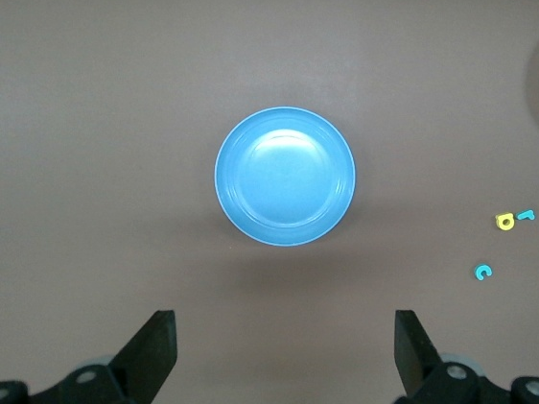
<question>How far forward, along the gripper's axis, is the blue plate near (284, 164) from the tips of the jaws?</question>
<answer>15.1 inches</answer>
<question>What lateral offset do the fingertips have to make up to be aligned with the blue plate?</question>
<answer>1.1 inches left</answer>
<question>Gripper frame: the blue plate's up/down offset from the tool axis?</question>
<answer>1.9 inches up</answer>
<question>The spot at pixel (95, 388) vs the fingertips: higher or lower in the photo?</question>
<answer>lower</answer>
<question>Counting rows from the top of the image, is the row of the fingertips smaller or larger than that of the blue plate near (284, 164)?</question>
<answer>larger</answer>
